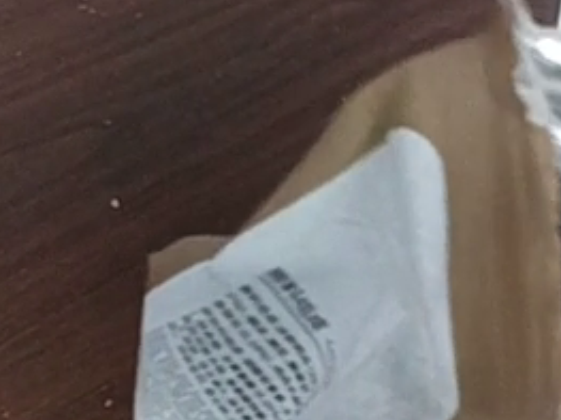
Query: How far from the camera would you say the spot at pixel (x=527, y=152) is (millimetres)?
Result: 99
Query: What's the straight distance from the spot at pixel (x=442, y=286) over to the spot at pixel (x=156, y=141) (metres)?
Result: 0.335
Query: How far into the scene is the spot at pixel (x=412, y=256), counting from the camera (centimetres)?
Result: 11.4
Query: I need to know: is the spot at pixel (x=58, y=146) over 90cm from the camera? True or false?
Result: false
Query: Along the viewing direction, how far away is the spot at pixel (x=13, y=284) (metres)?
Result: 0.377
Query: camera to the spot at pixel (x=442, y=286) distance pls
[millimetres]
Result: 110
